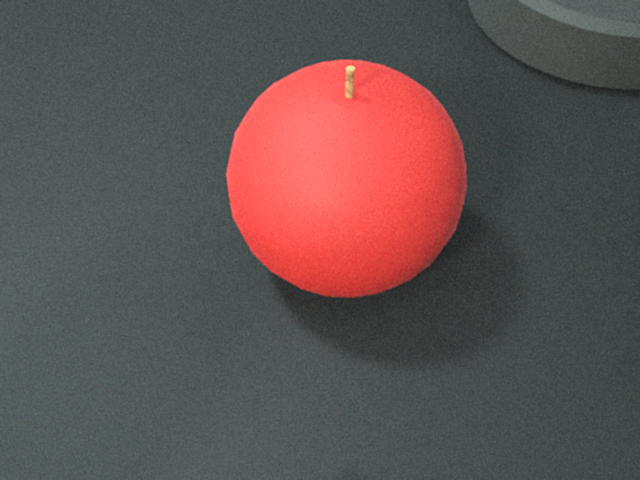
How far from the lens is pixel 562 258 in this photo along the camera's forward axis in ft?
0.955

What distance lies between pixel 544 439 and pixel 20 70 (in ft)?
0.894

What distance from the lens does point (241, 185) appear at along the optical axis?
9.61 inches

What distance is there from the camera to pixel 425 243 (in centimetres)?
24.2

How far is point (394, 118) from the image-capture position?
23.4 cm

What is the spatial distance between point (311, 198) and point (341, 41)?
0.541 feet

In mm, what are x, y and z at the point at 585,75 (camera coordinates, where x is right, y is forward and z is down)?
(115, 343, -71)

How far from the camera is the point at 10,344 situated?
0.879 feet

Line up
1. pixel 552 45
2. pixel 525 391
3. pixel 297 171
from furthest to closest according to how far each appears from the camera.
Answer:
pixel 552 45 → pixel 525 391 → pixel 297 171

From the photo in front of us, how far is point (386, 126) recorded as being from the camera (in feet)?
0.760

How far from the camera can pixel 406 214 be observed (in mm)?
232

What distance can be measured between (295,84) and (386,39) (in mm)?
141

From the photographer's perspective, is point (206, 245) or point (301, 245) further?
point (206, 245)

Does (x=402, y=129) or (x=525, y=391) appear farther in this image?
(x=525, y=391)

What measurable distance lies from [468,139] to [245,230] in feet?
0.404

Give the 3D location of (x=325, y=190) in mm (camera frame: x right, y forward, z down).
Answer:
(2, 228, -14)

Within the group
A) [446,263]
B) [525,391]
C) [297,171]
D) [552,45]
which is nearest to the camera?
[297,171]

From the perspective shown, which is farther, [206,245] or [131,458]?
[206,245]

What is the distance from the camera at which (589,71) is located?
13.42 inches

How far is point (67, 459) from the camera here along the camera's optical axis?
242 mm

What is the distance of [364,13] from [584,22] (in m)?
0.107

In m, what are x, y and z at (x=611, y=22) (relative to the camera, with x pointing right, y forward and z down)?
(0.120, 0.324, -0.089)

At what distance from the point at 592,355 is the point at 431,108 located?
0.328 ft
